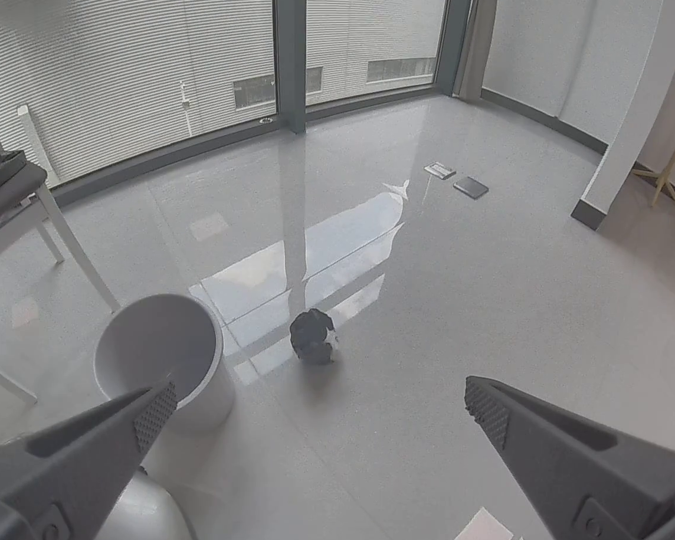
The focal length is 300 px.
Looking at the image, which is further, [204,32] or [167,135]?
[167,135]

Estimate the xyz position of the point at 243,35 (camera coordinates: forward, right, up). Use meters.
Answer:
(1.099, -0.417, 1.052)

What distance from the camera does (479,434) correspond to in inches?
23.05

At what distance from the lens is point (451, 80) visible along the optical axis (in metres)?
2.08

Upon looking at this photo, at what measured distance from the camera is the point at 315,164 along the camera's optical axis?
4.130ft

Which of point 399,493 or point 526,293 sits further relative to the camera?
point 526,293

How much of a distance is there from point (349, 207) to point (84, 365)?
3.104ft

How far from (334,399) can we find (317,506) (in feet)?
0.70

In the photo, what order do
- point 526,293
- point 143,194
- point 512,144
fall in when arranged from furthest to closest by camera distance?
point 512,144 > point 143,194 > point 526,293

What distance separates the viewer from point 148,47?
0.88 m

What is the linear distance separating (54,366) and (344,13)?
1951 mm

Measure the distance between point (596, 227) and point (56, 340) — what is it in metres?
1.98

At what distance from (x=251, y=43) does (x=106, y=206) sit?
970mm

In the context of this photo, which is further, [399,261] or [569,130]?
[569,130]

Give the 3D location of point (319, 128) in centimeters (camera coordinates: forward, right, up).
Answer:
(152.0, -9.1, 75.0)

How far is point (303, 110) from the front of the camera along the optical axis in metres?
1.39

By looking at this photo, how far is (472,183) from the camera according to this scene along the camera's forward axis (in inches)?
49.76

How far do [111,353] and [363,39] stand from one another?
191.7 cm

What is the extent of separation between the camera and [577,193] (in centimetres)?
132.3

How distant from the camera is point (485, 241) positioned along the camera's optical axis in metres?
1.02

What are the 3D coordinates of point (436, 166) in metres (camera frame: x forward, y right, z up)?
(1.336, 0.465, 0.470)

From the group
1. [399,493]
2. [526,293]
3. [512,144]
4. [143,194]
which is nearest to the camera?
[399,493]

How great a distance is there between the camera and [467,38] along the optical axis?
181.4cm
